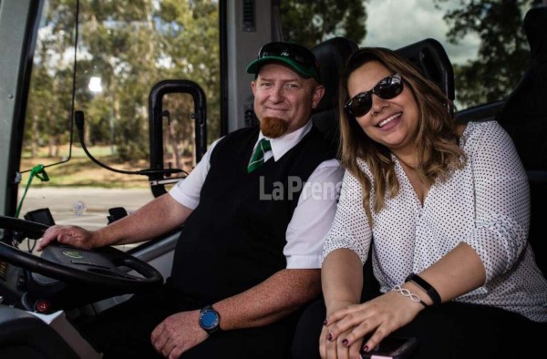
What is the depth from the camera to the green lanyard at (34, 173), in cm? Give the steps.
Opposite edges: (48, 176), (15, 216)
True size across the view: about 18.8 cm
Apparent size = sqrt((48 - 15)^2 + (216 - 176)^2) = 52 px
Focal length: about 640 px
Depth = focal length * true size / apparent size = 640 * 18.8 / 52 = 231.4 cm
